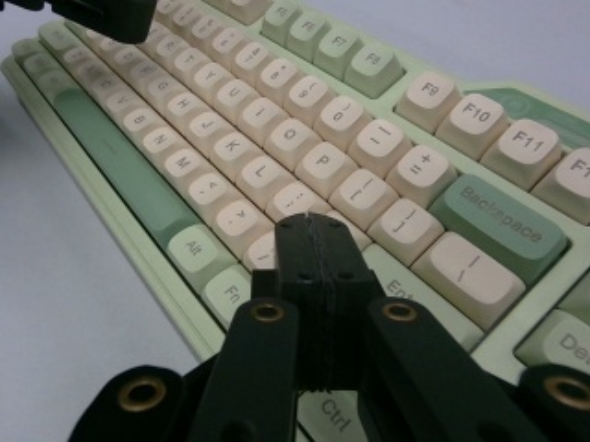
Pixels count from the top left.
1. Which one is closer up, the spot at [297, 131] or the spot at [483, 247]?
the spot at [483, 247]
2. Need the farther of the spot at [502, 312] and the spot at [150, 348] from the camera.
the spot at [150, 348]
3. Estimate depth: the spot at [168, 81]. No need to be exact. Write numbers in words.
nineteen centimetres
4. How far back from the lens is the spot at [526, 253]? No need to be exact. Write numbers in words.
twelve centimetres
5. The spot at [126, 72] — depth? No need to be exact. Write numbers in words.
twenty centimetres
